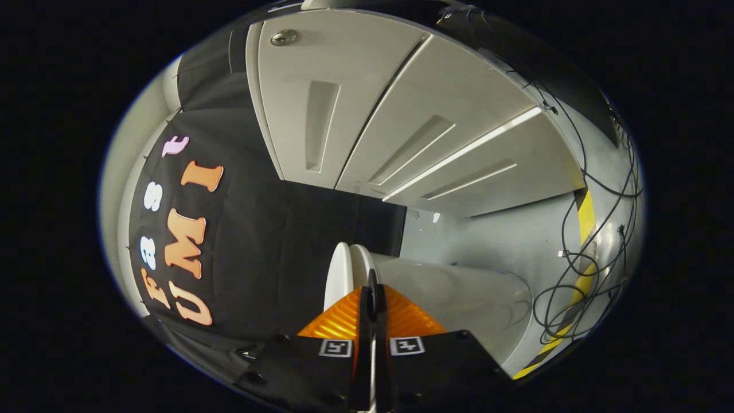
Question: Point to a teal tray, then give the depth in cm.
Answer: This photo doesn't show any teal tray.

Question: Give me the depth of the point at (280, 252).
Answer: 86.7 centimetres from the camera.

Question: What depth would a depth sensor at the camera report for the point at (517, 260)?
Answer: 33.6 centimetres from the camera.

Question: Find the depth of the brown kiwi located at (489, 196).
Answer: No brown kiwi in view, so I can't say.

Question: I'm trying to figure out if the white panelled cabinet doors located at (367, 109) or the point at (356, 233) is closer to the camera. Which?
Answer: The white panelled cabinet doors located at (367, 109), it seems.

